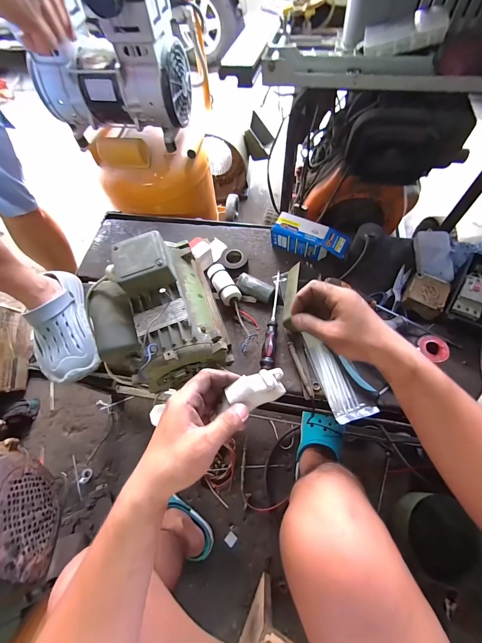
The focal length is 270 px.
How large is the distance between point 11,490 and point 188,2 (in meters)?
1.000

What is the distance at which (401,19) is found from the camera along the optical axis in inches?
19.29

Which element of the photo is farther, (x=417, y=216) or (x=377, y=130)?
(x=417, y=216)

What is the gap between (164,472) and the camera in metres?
0.255

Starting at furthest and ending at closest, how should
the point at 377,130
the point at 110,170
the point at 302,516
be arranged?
the point at 110,170 → the point at 377,130 → the point at 302,516

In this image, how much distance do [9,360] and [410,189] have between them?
133.0cm

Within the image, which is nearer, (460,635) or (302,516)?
(302,516)

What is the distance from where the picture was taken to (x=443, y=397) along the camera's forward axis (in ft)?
0.982

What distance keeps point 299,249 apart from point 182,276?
299mm

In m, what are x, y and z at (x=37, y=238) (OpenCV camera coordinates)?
(-0.569, -0.233, 0.768)

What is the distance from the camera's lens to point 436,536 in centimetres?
71.3

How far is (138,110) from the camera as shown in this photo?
605 millimetres

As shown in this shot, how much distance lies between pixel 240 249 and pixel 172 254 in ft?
0.767

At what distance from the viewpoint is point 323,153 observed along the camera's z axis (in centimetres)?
84.8

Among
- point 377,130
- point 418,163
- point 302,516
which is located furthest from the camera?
point 418,163

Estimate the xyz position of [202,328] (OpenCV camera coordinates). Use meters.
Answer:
(-0.060, 0.011, 0.434)

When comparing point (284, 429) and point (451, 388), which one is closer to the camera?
point (451, 388)

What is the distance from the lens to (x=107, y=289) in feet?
1.498

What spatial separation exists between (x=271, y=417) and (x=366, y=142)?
0.735m

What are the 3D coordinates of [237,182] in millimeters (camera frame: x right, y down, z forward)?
(-17, -619, 1221)

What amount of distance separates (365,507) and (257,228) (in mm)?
606

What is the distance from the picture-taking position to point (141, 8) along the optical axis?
47.4cm

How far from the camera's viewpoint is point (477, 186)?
65.9 cm
